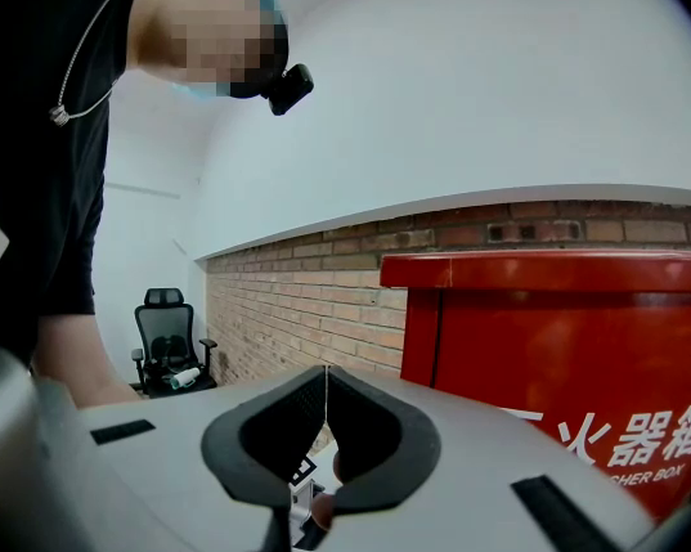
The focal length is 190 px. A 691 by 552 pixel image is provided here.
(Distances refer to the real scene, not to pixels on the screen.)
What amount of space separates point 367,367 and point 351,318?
16.6cm

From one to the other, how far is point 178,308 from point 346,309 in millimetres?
1792

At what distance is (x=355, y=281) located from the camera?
638 mm

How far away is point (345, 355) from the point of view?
65.5 centimetres

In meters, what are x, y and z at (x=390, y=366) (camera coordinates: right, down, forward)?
(0.136, 0.268, 0.554)

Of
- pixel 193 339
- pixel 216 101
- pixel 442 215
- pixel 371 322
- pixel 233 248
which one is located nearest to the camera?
pixel 442 215

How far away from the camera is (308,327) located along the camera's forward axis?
0.775 m

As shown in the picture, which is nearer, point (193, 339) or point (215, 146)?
point (215, 146)

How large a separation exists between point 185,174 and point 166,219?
1.792ft

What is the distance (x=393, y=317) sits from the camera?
0.557 metres

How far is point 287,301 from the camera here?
865 mm

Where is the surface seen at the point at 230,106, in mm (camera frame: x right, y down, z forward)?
(-1007, -1521, 1218)

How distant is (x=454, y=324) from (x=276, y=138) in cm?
94.3

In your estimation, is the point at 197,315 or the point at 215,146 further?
the point at 197,315

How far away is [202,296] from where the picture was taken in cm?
186.0

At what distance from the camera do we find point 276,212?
0.685 metres

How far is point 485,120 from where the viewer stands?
0.280 meters
